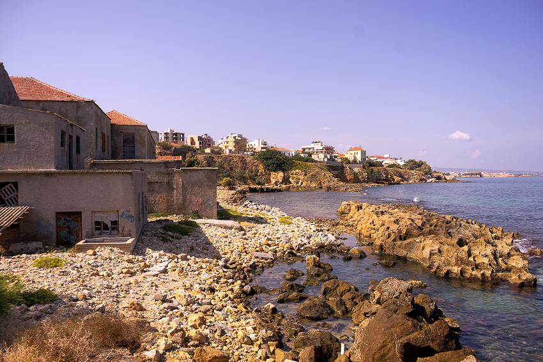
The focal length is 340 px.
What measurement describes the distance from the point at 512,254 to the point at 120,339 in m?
22.8

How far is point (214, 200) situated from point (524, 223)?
35.3m

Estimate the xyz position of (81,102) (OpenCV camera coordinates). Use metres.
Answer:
(-13.77, -5.69, 24.70)

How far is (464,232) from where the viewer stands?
25.3 meters

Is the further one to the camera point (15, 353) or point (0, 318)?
point (0, 318)

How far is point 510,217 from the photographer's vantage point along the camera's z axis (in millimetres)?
43750

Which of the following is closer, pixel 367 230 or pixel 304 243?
pixel 304 243

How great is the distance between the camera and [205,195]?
27.8 metres

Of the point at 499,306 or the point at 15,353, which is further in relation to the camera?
the point at 499,306

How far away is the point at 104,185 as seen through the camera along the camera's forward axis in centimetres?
1628

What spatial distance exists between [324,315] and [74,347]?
889cm

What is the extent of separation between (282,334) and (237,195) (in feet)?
128

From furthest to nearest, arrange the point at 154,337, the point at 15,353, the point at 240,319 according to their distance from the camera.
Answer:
the point at 240,319
the point at 154,337
the point at 15,353

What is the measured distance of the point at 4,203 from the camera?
15.4 m

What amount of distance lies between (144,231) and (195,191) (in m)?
7.96

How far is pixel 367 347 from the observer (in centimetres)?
968

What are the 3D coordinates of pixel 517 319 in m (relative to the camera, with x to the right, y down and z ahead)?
(9.81, 5.52, 13.58)

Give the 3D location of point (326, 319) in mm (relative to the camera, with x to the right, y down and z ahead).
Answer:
(2117, 5373, 13211)

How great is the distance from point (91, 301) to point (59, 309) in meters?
1.14

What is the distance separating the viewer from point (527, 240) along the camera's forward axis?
2883 centimetres

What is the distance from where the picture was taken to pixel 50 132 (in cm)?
1706

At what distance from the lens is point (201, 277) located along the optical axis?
15508 millimetres

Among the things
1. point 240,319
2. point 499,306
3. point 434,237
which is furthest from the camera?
point 434,237
